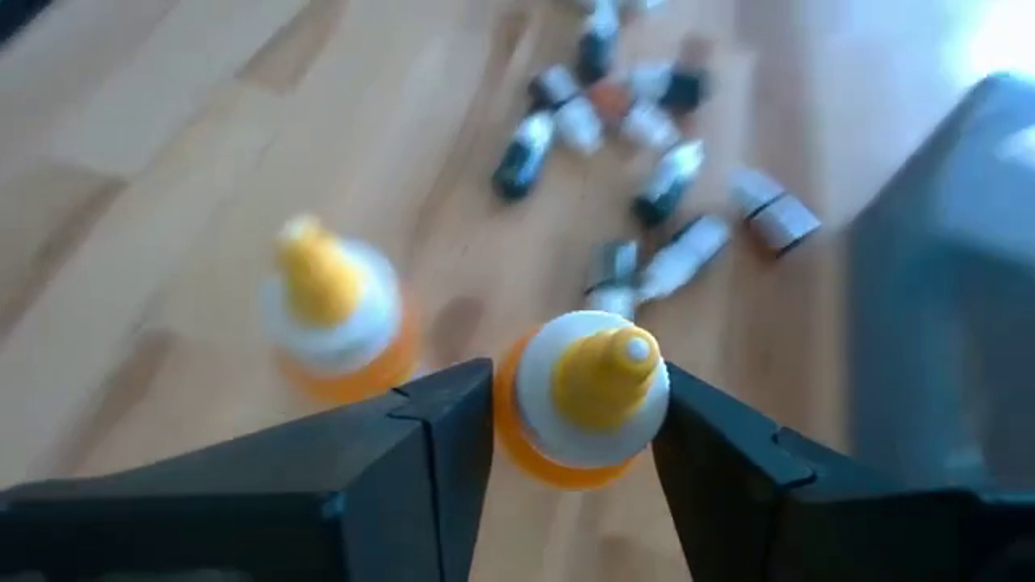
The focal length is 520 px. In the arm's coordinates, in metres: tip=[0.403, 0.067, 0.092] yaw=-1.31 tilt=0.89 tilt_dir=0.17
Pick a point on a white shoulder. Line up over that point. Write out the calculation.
White shoulder: pixel (553, 417)
Where the gripper would land: (577, 380)
Gap right in the picture ≈ -0.007 m
Gap up in the picture ≈ -0.012 m
Picture right, in the arm's axes = (cos(yaw), sin(yaw)) = (cos(-1.31), sin(-1.31)) = (0.258, -0.966)
Picture up, in the arm's axes = (-sin(yaw), cos(yaw)) = (0.966, 0.258)
Move = gap right × picture right + gap up × picture up = -0.007 × (0.258, -0.966) + (-0.012) × (0.966, 0.258) = (-0.013, 0.004) m
New position = tip + move = (0.403, 0.067) + (-0.013, 0.004) = (0.390, 0.071) m
Length of the move = √((-0.013)² + 0.004²) = 0.014 m
Lined up before the move (within 0.02 m)? 0.014 < 0.02, so yes
